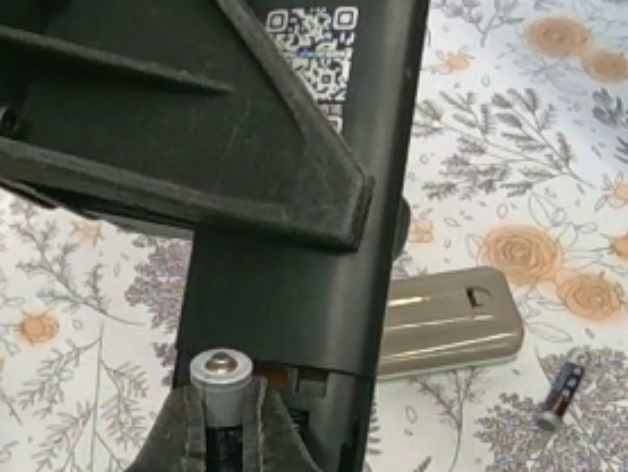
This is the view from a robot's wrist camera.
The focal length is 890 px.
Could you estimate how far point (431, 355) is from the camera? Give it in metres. 0.405 m.
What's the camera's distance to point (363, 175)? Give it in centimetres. 15.4 cm.
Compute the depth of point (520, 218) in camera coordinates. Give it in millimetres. 479 mm.
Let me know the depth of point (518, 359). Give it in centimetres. 42.0 cm.
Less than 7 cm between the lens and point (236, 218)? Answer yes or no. No.
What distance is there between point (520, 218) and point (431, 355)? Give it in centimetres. 11.1 cm.
